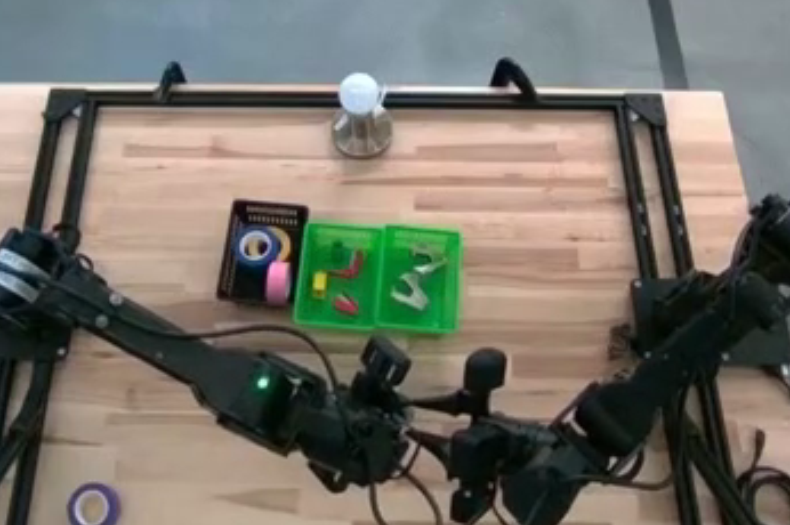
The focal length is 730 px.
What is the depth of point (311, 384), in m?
0.695
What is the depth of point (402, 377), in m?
0.765
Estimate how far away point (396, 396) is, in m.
0.792
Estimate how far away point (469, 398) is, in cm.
80.1
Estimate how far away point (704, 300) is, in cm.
87.3
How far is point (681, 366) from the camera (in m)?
0.685
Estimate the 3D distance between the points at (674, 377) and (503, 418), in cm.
19.0
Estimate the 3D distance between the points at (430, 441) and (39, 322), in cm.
44.6
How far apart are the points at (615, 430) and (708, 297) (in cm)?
24.9
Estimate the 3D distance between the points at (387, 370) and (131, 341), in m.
0.267
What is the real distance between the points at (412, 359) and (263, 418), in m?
0.179
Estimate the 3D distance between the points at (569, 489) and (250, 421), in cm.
30.5
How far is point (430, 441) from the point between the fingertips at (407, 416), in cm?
4.0
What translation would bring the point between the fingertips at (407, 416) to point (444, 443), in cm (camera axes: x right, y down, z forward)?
4.0, 2.6, -2.1
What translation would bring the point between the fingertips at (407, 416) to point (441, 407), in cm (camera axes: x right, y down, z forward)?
3.5, -2.1, -3.7
